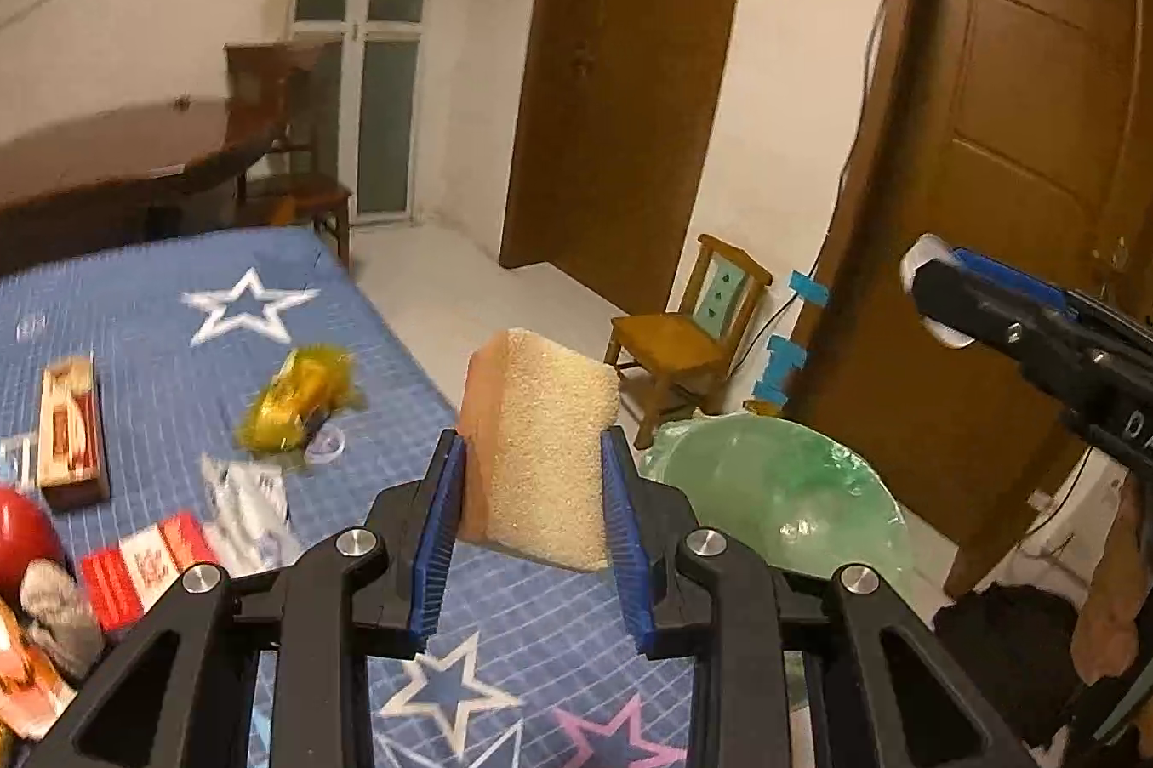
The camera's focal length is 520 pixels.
Query: Edge to edge, how wide is the tan sponge?
Result: 0.029 m.
Query: Looking at this photo, what's the depth of the tan sponge?
Result: 0.104 m.
